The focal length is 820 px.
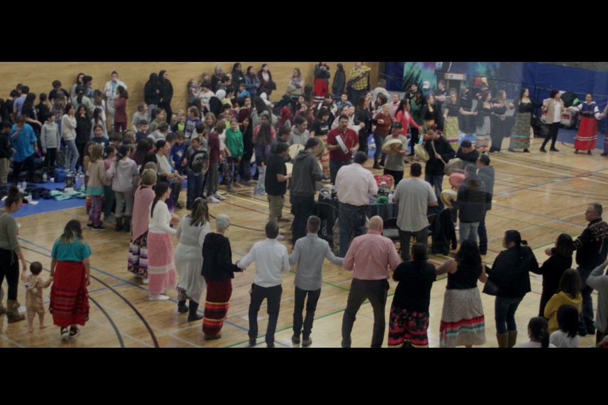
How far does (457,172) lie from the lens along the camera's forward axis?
37.5 ft

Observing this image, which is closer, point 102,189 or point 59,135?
point 102,189

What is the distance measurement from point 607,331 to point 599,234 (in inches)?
62.9

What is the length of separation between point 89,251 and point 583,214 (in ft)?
29.6

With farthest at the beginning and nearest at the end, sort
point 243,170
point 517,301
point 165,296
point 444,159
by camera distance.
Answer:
point 243,170
point 444,159
point 165,296
point 517,301

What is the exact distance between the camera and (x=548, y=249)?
8239 millimetres

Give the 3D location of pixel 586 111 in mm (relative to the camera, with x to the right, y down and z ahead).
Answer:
(6697, -2157, 19373)

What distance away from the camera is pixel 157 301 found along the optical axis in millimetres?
9737

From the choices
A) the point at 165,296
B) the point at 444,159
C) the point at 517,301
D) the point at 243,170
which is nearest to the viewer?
the point at 517,301

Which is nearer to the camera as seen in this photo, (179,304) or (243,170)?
(179,304)

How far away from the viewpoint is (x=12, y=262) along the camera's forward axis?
887 cm

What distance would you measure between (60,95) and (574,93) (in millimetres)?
13181

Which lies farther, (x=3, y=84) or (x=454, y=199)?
(x=3, y=84)

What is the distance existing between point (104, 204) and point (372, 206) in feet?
13.8

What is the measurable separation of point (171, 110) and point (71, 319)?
1213 cm

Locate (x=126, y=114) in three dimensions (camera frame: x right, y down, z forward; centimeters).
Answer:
(-388, -191, 1777)

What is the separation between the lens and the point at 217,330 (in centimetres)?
866

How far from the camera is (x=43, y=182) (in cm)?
1496

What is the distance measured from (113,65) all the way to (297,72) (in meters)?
5.23

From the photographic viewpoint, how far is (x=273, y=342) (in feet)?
27.7

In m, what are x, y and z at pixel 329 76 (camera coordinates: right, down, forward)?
(0.72, -3.57, 23.12)

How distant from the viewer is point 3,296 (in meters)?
9.67

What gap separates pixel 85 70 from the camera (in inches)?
744
